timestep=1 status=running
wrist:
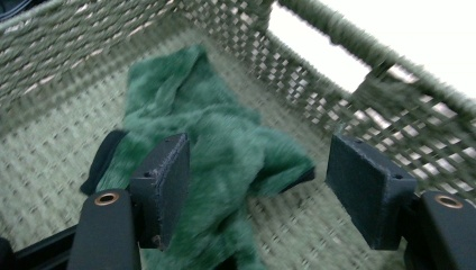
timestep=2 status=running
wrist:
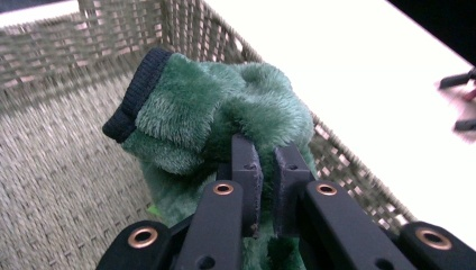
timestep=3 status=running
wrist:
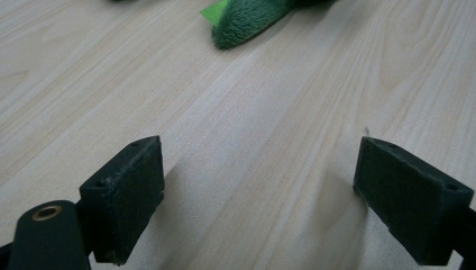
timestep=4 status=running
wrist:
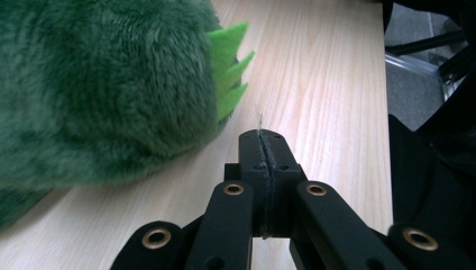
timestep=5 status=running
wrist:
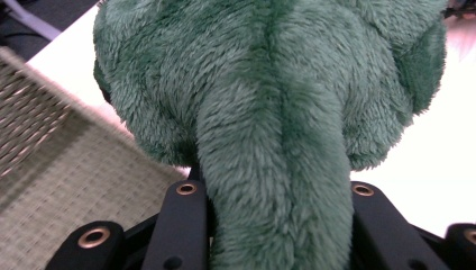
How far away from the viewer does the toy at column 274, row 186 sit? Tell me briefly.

It's 0.064m away.

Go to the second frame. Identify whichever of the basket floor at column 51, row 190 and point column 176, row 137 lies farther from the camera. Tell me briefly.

The more distant is the basket floor at column 51, row 190.

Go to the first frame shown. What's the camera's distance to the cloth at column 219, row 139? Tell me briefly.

Somewhere near 0.176m.

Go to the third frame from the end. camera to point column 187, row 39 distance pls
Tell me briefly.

The depth is 0.144m.

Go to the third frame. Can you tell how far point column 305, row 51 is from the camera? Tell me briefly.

Roughly 0.140m from the viewpoint.

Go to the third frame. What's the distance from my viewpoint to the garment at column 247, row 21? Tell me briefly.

About 0.135m.

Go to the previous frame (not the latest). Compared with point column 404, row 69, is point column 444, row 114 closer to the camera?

Yes.

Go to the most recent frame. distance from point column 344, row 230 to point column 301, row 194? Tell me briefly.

Roughly 0.014m in a straight line.

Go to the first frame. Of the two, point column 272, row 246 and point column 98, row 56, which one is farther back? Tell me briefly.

Point column 98, row 56 sits farther back.

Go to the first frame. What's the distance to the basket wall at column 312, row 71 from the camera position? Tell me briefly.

The basket wall at column 312, row 71 sits about 0.182m away.

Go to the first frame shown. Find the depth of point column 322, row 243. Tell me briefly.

Roughly 0.195m from the viewpoint.

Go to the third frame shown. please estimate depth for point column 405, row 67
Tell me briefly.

0.135m or so.

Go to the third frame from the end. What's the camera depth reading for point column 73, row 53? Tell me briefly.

I'd estimate 0.139m.

